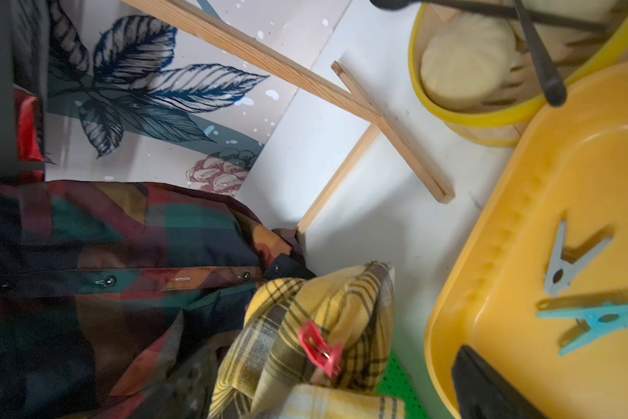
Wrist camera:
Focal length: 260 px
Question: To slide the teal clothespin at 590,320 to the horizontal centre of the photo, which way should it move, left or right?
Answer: Left

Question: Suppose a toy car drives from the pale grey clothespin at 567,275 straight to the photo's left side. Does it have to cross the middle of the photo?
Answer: Yes

